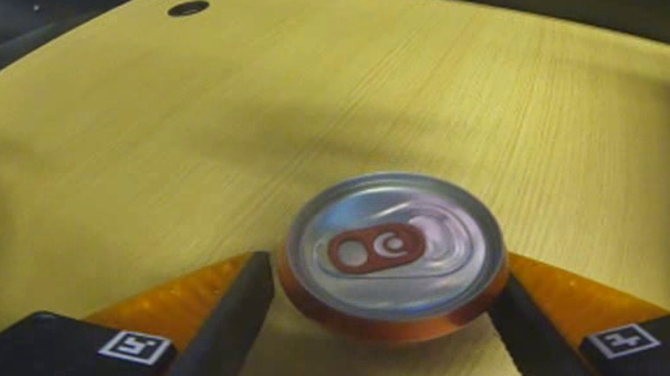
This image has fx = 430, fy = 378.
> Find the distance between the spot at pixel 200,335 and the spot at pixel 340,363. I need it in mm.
around 102 mm
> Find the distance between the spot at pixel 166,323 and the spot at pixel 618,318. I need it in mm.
around 123 mm
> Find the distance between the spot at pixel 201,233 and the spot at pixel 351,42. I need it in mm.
around 271 mm
